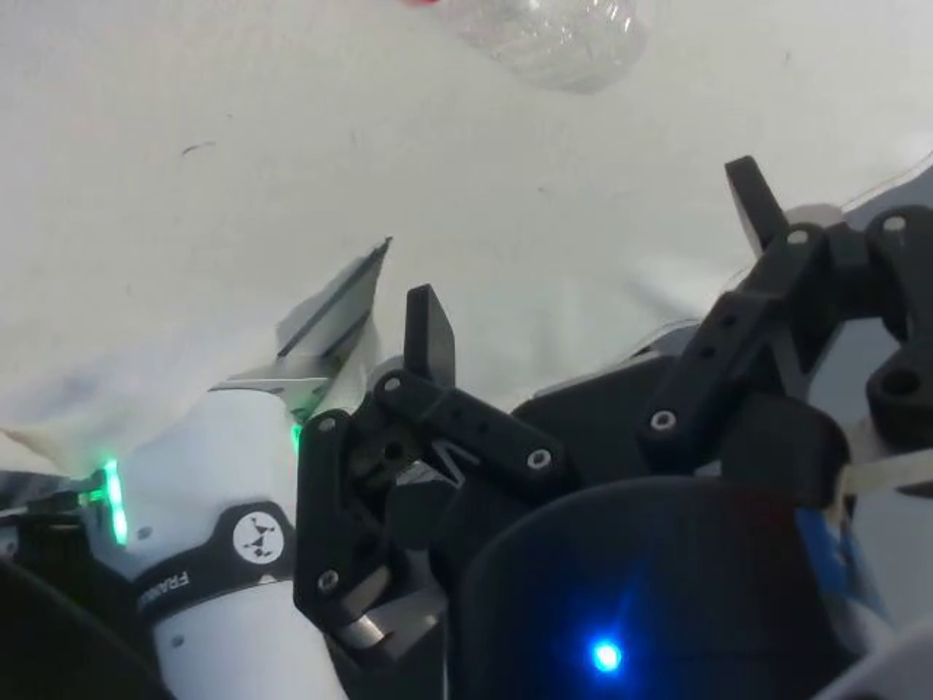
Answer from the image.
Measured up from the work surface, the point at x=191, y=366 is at 0.7 inches.
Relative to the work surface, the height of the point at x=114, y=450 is 1.5 inches.
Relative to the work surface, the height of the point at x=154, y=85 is 0.0 inches.
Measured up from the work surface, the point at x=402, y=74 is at 0.0 inches.
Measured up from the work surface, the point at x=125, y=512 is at 3.2 inches.
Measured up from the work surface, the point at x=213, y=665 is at 7.7 inches.
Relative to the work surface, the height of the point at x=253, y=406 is 1.0 inches.
